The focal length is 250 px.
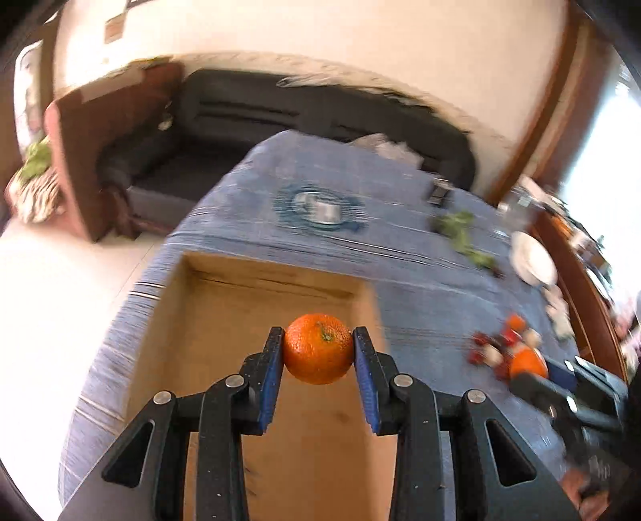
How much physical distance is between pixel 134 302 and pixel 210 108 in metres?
1.366

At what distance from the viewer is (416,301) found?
31.8cm

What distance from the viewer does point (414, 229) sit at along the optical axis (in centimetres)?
43.4

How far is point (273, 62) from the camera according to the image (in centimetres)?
108.7

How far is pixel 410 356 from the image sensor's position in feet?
0.858

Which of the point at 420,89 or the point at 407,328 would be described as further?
the point at 420,89

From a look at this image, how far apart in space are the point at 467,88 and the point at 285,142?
4.486 feet

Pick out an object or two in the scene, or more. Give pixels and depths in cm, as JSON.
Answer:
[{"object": "shallow brown cardboard box", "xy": [248, 305], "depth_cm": 25.0}]

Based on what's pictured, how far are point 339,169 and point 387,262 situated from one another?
27.5 centimetres

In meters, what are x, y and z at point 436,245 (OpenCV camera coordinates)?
(0.217, -0.045, 0.421)

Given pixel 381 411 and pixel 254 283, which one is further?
pixel 254 283

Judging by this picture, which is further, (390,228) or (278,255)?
(390,228)

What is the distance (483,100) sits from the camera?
102.1 centimetres

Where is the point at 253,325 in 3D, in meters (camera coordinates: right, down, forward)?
(-0.066, 0.056, 0.236)

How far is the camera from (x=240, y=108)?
43.36 inches

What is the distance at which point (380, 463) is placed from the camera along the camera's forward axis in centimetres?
15.7

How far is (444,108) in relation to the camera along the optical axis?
114.4cm

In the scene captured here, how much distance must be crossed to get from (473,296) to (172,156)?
1.453 meters
